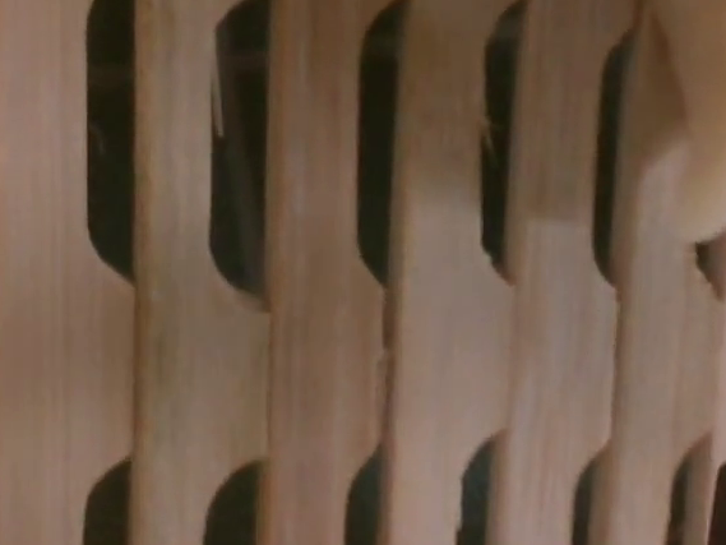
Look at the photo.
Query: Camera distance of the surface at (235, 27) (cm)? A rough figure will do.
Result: The depth is 12 cm.
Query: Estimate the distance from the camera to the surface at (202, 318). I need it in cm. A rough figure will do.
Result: I'd estimate 12 cm.
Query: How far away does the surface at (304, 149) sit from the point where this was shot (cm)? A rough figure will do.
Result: It's roughly 12 cm from the lens.
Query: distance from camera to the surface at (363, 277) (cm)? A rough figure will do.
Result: It's about 13 cm away.
